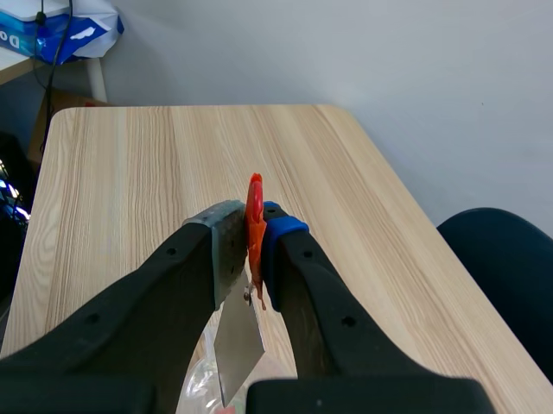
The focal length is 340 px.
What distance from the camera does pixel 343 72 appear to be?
722 mm

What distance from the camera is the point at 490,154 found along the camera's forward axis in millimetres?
736

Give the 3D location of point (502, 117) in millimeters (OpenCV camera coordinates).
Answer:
(449, -179, 679)

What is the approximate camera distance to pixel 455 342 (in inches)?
16.77

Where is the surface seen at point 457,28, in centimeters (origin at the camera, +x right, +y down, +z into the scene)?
(32.2, -32.6, 61.1)

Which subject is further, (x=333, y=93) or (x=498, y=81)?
(x=333, y=93)

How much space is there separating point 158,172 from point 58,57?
0.367m

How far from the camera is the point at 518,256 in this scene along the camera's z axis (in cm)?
48.6

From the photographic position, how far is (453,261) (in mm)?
518

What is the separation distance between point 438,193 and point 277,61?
503mm

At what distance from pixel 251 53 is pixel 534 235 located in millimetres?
638

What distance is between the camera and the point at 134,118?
61.6 cm

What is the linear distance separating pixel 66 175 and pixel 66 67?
1.902ft

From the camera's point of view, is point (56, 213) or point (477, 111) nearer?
point (56, 213)

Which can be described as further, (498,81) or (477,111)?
(477,111)

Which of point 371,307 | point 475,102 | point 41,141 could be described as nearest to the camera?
point 371,307

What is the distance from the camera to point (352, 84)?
28.79 inches

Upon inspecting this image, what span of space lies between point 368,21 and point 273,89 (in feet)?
0.812

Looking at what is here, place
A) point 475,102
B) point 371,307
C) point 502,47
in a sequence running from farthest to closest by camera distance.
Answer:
point 475,102, point 502,47, point 371,307

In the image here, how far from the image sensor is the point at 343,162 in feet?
2.086

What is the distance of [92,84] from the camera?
0.910 m

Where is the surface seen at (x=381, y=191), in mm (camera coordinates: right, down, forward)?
(177, -24, 599)

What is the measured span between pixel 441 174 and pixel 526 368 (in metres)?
0.481
